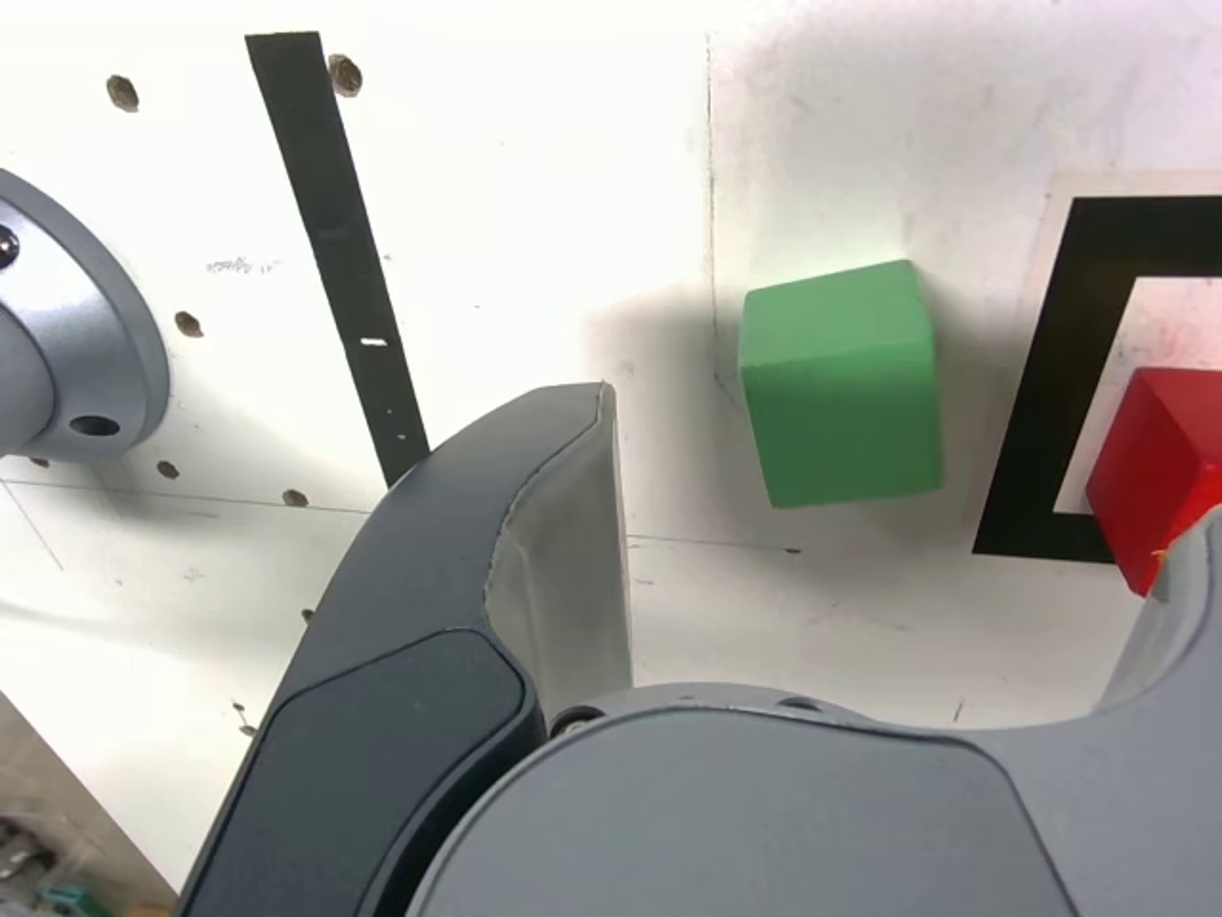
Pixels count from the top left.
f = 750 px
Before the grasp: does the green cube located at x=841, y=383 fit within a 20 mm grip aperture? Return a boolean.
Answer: False
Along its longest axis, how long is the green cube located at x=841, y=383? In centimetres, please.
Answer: About 5.5 cm
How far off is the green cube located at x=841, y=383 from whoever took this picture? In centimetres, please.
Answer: About 15.6 cm
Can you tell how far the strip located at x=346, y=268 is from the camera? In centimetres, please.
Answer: About 21.0 cm
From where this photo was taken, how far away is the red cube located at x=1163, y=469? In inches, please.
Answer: About 6.5 in
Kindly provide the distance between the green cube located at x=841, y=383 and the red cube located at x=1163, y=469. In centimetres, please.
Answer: About 7.8 cm
